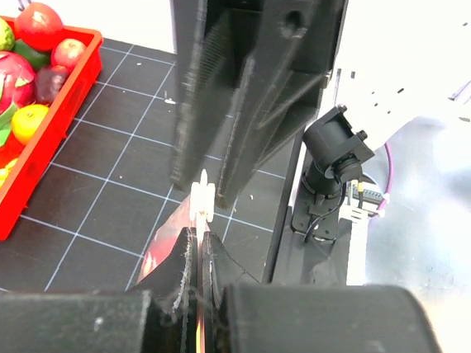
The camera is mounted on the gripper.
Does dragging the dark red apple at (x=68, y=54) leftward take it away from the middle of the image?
yes
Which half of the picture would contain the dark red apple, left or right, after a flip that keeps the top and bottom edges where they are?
right
